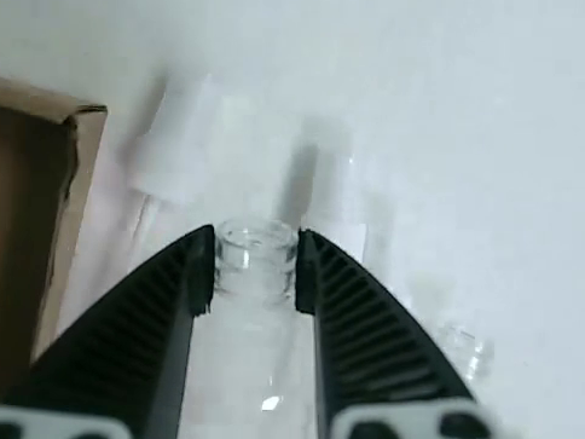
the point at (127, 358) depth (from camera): 9 cm.
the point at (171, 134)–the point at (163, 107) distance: 1 cm.
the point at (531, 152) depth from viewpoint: 19 cm.
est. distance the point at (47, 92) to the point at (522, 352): 19 cm.
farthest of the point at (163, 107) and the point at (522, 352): The point at (522, 352).
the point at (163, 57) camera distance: 17 cm.
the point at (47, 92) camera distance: 16 cm.
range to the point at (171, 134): 18 cm.
